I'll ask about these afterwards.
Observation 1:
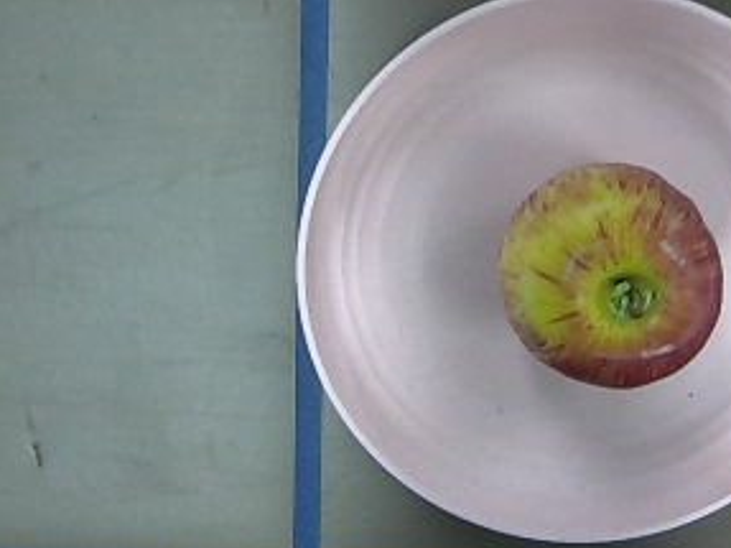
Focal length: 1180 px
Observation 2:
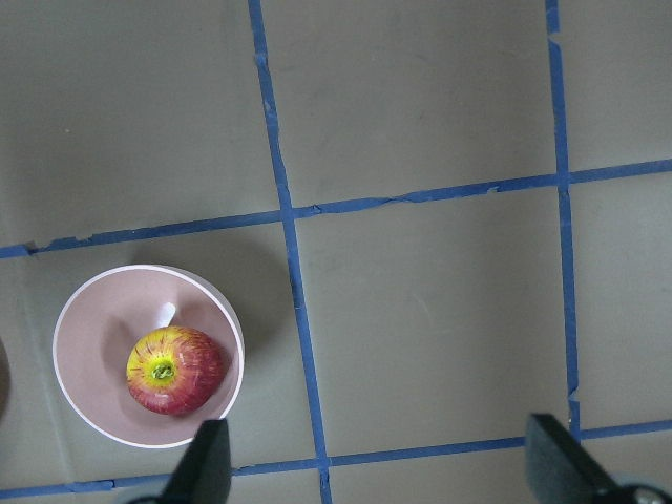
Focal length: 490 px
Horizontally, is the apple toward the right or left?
left
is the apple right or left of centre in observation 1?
right
